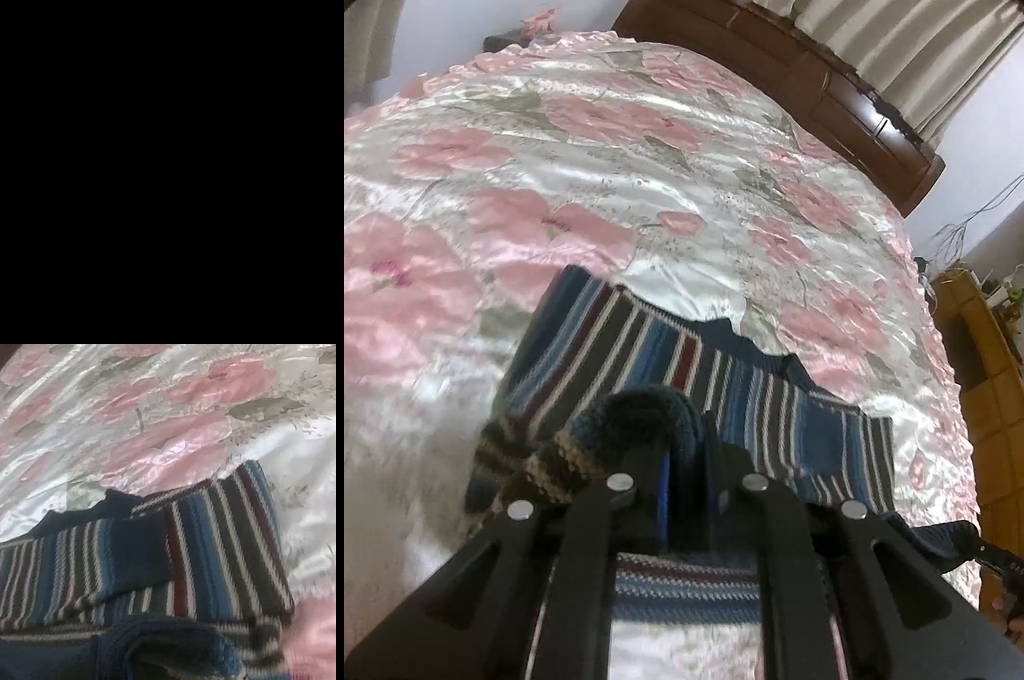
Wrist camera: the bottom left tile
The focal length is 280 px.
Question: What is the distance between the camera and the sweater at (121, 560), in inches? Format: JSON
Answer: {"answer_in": 13.2}

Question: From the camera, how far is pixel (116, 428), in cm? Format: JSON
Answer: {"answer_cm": 54.2}

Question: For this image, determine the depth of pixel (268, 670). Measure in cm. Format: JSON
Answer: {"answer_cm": 20.0}

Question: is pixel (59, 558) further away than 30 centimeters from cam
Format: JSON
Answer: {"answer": true}

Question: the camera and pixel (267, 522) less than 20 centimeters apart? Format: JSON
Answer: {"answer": false}

